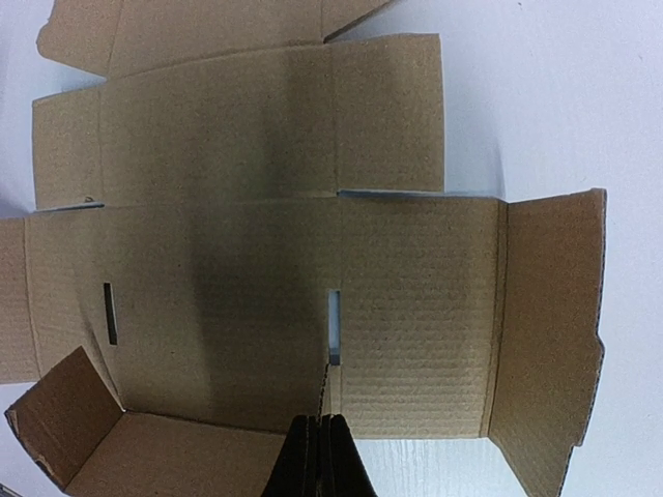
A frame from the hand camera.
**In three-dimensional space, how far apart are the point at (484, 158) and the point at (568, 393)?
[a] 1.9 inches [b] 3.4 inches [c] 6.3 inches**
b

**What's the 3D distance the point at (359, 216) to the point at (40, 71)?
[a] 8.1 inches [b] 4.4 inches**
a

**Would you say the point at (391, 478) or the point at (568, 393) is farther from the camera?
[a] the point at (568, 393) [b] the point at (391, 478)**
b

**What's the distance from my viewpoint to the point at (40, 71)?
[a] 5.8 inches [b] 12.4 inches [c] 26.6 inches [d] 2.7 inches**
a

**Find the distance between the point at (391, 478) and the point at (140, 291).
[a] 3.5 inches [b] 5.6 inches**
b

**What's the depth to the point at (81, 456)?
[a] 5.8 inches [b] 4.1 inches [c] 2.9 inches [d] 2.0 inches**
b

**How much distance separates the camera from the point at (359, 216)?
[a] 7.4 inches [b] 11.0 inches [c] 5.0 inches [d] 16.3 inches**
c

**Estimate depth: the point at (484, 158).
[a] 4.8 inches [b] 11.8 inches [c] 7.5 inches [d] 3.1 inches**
a

